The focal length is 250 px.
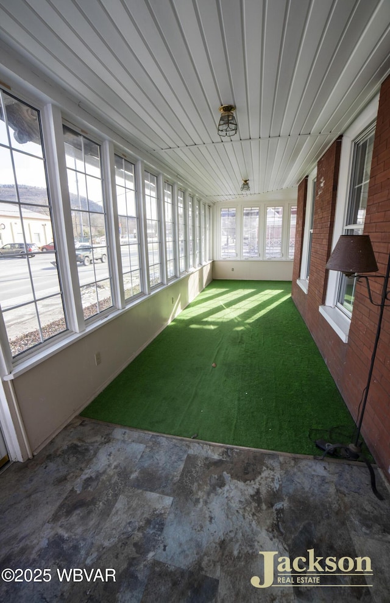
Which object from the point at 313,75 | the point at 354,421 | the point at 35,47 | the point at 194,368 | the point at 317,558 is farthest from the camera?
the point at 194,368

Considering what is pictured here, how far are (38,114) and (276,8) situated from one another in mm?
1891

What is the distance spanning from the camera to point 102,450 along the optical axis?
2.11 meters

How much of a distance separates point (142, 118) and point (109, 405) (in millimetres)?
3016

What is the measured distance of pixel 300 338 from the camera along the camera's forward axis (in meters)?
4.28

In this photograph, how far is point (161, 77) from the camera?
1.93 metres

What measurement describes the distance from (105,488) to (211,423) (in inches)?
39.9

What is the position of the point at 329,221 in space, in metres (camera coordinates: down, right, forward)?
(-1.10, 1.85, 3.46)

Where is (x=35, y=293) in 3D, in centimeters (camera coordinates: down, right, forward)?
(-7, -135, 213)

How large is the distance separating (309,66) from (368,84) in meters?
0.67

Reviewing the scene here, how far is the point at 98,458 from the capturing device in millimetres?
2029

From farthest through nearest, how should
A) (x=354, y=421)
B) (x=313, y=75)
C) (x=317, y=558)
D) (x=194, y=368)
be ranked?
1. (x=194, y=368)
2. (x=354, y=421)
3. (x=313, y=75)
4. (x=317, y=558)

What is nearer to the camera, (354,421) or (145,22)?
(145,22)

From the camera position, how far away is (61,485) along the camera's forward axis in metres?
1.81

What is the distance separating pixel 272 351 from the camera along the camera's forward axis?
3.83 m

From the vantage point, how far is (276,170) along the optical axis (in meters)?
4.76

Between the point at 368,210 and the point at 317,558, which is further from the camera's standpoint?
the point at 368,210

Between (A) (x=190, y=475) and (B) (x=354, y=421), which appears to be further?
(B) (x=354, y=421)

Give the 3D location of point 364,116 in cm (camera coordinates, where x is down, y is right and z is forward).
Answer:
(-187, 170, 254)

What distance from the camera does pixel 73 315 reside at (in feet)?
8.34

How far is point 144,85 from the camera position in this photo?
80.3 inches

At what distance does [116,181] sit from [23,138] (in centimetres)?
130

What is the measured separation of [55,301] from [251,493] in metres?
2.25
